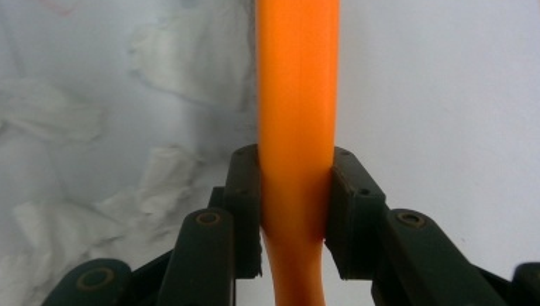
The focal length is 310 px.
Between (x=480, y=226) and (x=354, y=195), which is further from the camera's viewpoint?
(x=480, y=226)

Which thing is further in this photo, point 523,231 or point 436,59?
point 523,231

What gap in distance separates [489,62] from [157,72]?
198 millimetres

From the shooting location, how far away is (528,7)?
20.1 cm

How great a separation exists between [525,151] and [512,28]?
7.9 cm

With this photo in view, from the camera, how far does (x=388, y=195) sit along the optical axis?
0.176m

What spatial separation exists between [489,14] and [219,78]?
0.573 ft

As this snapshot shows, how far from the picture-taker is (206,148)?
149 mm

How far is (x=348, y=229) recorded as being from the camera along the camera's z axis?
0.077m

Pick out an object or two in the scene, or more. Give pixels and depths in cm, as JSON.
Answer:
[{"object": "orange handle", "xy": [296, 69], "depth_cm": 8.2}]

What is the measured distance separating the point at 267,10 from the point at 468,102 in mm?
165

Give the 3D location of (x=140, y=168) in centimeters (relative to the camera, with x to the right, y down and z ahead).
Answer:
(-6.1, 0.7, 14.2)

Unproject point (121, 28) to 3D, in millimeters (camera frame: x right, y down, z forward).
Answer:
(-68, -57, 139)

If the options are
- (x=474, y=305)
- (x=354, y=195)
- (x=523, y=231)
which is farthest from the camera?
(x=523, y=231)

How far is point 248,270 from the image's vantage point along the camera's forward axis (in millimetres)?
79

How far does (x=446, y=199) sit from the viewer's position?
7.36 inches

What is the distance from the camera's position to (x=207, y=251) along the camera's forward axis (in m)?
0.060

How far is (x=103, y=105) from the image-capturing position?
13.7cm
